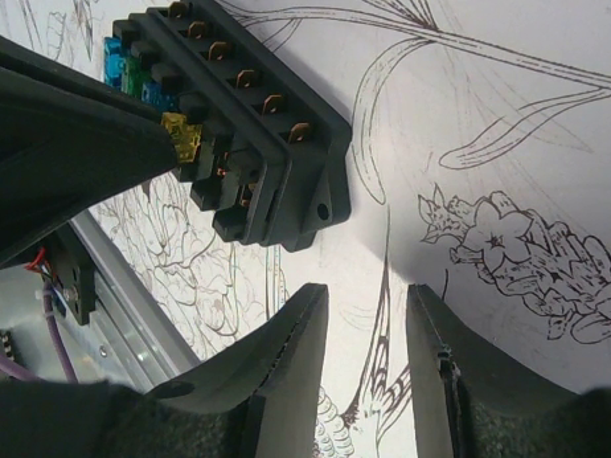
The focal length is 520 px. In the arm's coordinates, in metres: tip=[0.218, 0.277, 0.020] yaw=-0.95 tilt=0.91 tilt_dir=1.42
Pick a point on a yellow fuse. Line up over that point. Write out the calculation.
Yellow fuse: pixel (183, 134)
Where the gripper would land: (393, 280)
Offset right in the image ≈ -0.055 m
Offset up in the image ≈ 0.043 m
Image right, in the arm's axes = (cos(yaw), sin(yaw)) = (cos(-0.95), sin(-0.95)) = (0.582, -0.813)
Image up, in the arm's axes = (-sin(yaw), cos(yaw)) = (0.813, 0.582)
Move = offset right · image right + offset up · image up = -0.055 · (0.582, -0.813) + 0.043 · (0.813, 0.582) = (0.003, 0.070) m
New position = tip + move = (0.218, 0.277) + (0.003, 0.070) = (0.221, 0.347) m
Length of the move = √(0.003² + 0.070²) = 0.070 m
Lined up before the move (within 0.02 m)? 0.070 ≥ 0.02, so no
